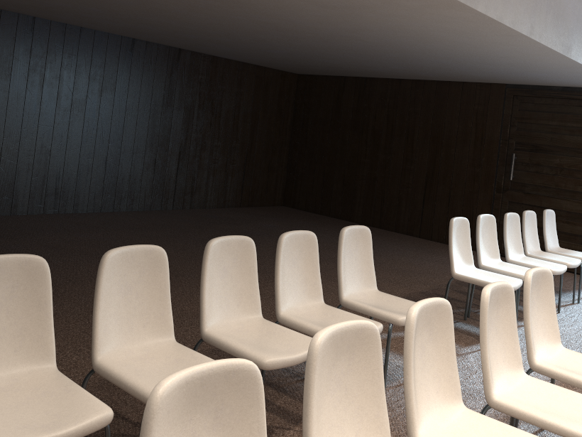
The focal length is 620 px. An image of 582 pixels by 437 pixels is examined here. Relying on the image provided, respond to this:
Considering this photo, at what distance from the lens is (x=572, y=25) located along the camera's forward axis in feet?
19.2

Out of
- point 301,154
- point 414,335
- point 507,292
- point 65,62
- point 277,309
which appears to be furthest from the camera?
point 301,154

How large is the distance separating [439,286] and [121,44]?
518cm

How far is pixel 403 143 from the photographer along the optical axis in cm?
1000

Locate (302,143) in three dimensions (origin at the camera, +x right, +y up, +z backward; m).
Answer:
(0.21, 1.35, -11.28)

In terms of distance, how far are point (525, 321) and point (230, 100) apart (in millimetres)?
7484

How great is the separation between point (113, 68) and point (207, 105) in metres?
1.86

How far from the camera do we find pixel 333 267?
708cm

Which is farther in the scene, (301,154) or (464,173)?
(301,154)

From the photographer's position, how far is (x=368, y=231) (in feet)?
14.0

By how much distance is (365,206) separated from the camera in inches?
414

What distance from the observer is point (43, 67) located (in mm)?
7482

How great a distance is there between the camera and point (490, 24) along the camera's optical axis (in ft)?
15.5

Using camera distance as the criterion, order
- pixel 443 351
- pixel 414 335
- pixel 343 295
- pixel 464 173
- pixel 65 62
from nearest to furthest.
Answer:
1. pixel 414 335
2. pixel 443 351
3. pixel 343 295
4. pixel 65 62
5. pixel 464 173

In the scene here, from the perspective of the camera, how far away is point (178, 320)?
4.69m

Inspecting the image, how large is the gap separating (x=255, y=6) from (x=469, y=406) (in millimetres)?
3319

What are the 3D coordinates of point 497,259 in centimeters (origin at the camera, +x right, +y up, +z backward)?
(191, -36, -603)

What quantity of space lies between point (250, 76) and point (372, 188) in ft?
9.08

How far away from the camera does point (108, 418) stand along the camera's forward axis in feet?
7.27

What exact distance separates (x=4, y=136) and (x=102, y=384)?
16.0 ft

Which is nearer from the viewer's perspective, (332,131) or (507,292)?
(507,292)

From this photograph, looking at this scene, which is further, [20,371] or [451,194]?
[451,194]

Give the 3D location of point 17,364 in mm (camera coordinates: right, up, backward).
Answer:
(-1024, -537, -2407)
